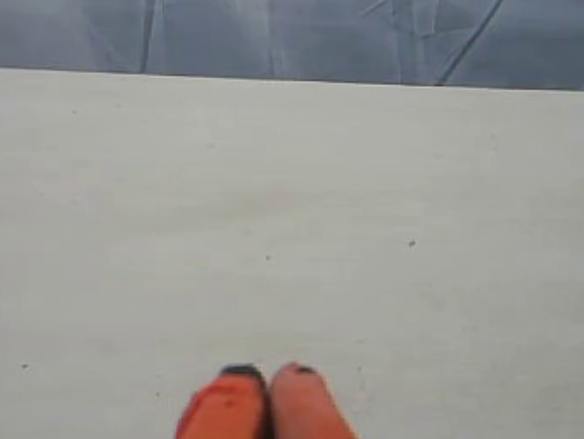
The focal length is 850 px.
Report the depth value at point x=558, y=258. about 48.3cm
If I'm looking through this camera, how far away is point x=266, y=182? about 54.3cm
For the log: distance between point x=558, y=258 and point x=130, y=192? about 25.6cm
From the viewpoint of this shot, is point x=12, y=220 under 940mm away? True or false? true
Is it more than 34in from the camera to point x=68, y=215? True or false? false
